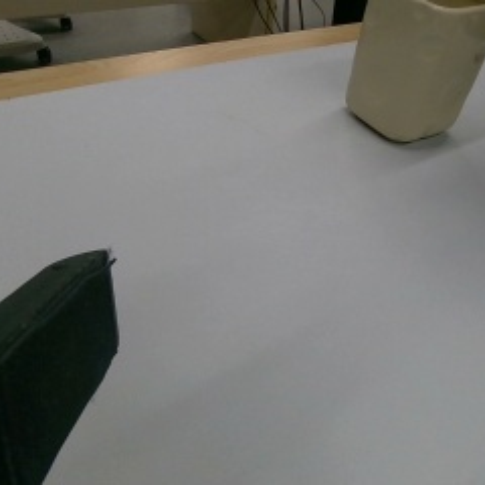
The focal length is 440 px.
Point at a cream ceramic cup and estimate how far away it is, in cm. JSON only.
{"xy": [425, 37], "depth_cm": 30.4}
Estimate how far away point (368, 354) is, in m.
0.217
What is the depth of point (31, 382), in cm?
6.3
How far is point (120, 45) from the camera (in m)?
1.873
